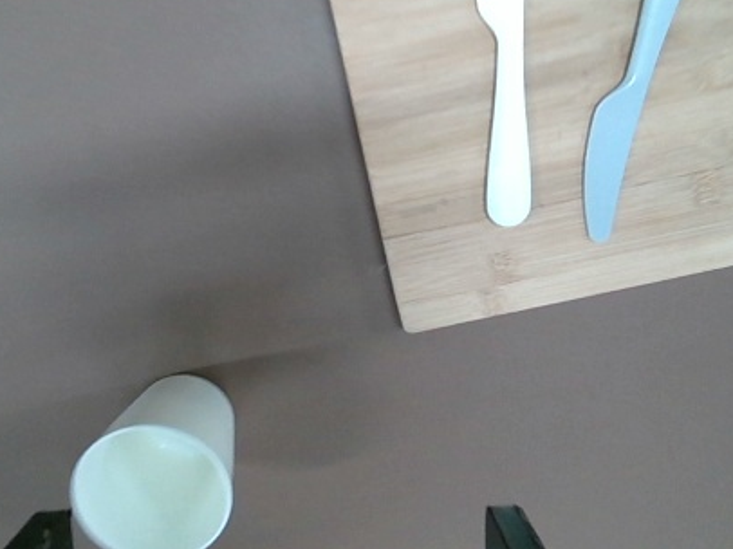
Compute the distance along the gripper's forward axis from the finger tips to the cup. Around 211mm forward.
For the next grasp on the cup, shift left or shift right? Hmm, left.
